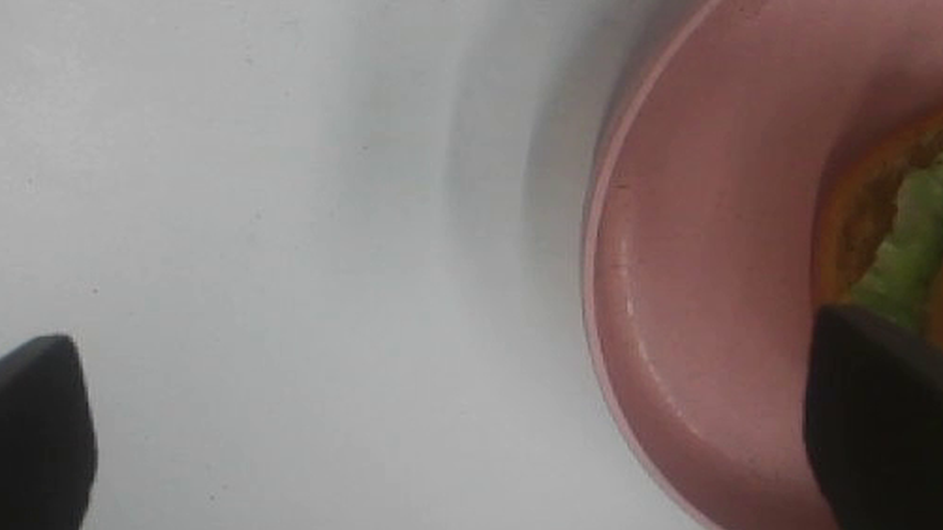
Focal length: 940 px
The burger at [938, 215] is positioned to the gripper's right.
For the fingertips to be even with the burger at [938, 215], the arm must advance 0.109 m.
